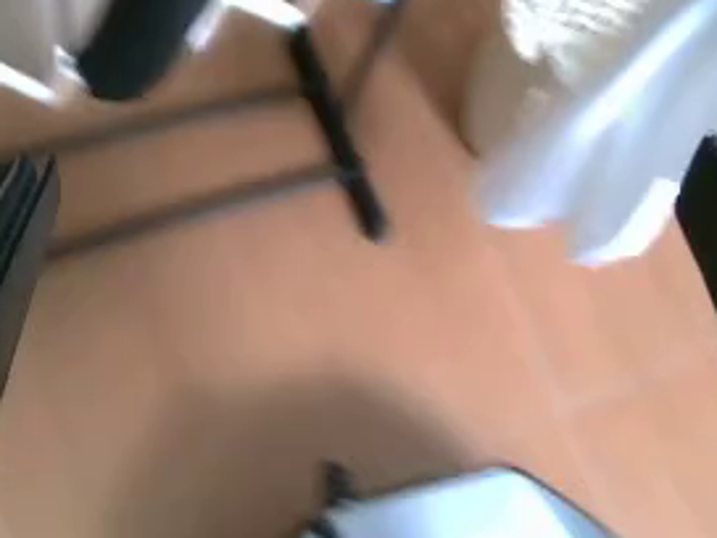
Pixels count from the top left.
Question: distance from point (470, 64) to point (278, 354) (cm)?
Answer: 66.5 cm

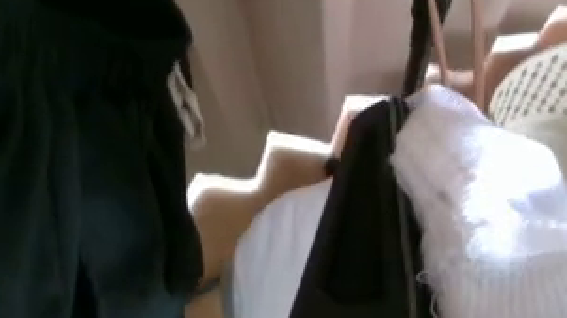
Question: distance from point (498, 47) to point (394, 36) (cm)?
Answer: 36.2 cm

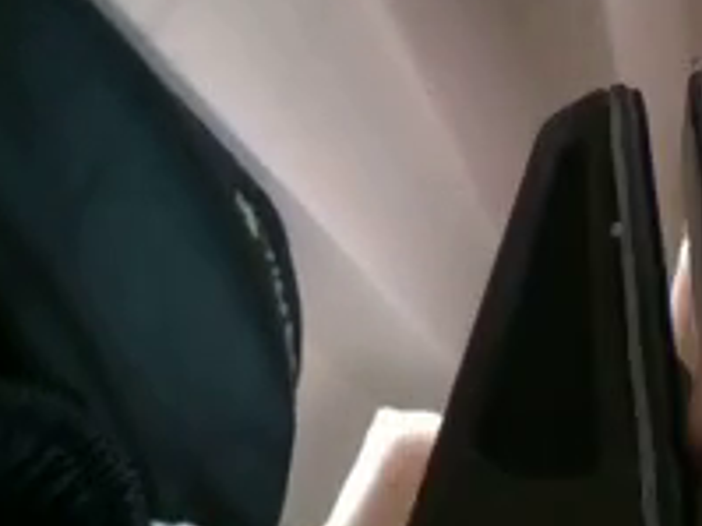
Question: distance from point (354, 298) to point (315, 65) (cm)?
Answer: 28.3 cm

